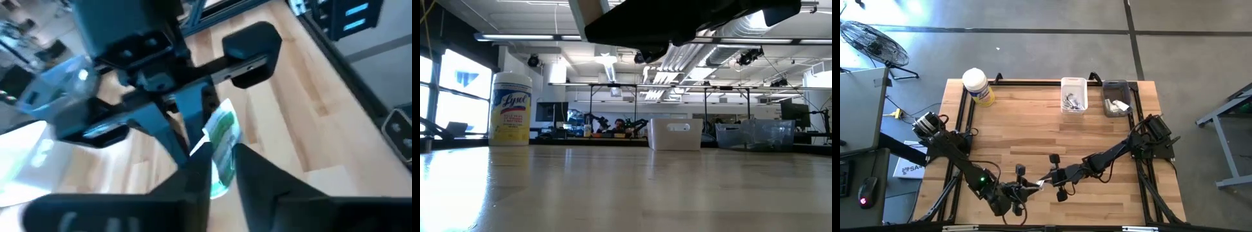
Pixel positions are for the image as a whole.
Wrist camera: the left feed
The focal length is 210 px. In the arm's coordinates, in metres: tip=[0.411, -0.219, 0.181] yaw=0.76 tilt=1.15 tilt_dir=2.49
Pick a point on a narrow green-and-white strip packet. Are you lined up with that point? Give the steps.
Narrow green-and-white strip packet: pixel (223, 145)
Going straight down, the gripper lands at: (226, 154)
Gap right in the image ≈ 0.001 m
Gap up in the image ≈ -0.003 m
Image right, in the arm's axes = (cos(yaw), sin(yaw)) = (cos(0.76), sin(0.76)) = (0.725, 0.689)
Image up, in the arm's axes = (-sin(yaw), cos(yaw)) = (-0.689, 0.725)
Move = gap right · image right + gap up · image up = 0.001 · (0.725, 0.689) + (-0.003) · (-0.689, 0.725) = (0.003, -0.001) m
Goal = tip + move = (0.411, -0.219) + (0.003, -0.001) = (0.414, -0.220) m
Length of the move = √(0.003² + (-0.001)²) = 0.003 m
Lined up (within 0.02 m)? 0.003 < 0.02, so yes
